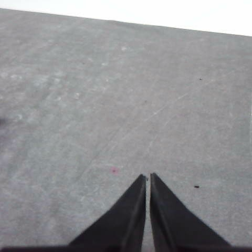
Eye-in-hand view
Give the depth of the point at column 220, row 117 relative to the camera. Somewhere near 33.4 cm.
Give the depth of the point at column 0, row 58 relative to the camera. Somewhere near 47.2 cm.
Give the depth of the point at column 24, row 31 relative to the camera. Somewhere near 59.1 cm.
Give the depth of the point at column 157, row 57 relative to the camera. Somewhere near 49.2 cm.
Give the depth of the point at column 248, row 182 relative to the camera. Somewhere near 24.5 cm.
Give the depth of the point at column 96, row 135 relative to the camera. Somewhere near 30.4 cm.
